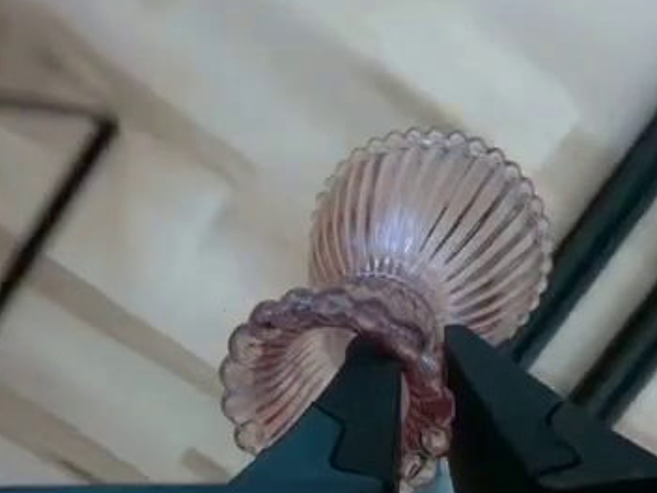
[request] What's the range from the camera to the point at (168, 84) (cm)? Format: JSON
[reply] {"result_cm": 30.6}
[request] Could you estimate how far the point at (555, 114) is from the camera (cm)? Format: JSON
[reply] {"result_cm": 29.5}
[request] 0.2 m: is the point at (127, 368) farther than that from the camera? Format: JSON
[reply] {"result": true}
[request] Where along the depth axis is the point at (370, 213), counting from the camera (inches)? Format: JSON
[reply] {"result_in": 5.2}
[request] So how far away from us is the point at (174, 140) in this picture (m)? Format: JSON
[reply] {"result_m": 0.310}
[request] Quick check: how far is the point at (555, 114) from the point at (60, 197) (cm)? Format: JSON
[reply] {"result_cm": 25.2}
